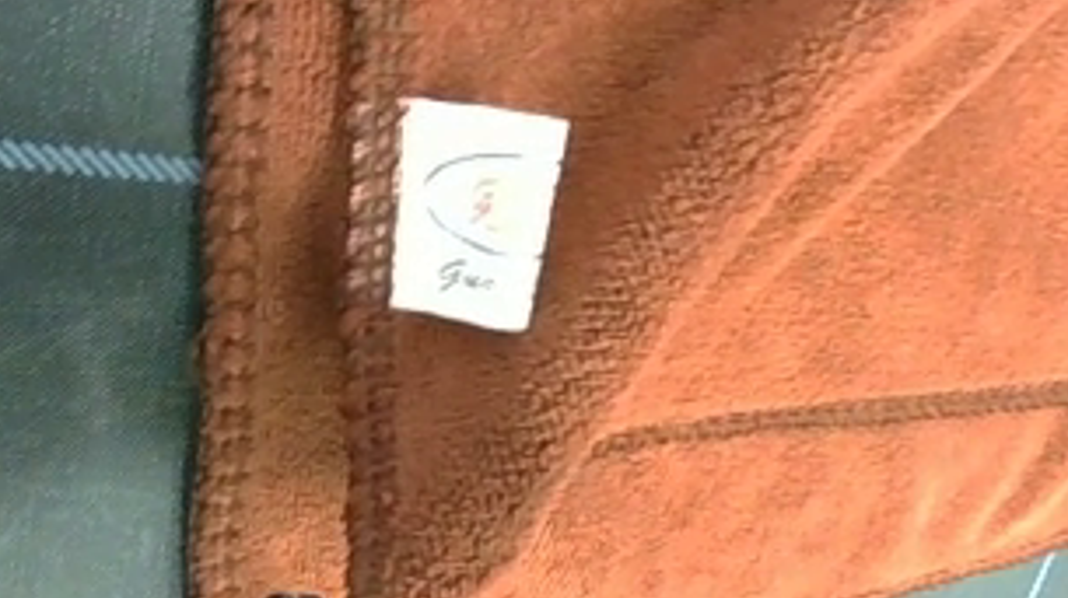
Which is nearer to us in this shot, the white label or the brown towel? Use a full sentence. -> Of the two, the white label and the brown towel, the one nearest the camera is the white label.
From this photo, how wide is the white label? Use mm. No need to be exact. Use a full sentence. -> The real width of the white label is roughly 17 mm.
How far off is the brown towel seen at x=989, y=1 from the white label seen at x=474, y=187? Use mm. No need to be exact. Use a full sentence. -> The actual distance between the white label seen at x=474, y=187 and the brown towel seen at x=989, y=1 is close to 81 mm.
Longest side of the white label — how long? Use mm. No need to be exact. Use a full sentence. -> Tip to tip, the white label measures about 24 mm.
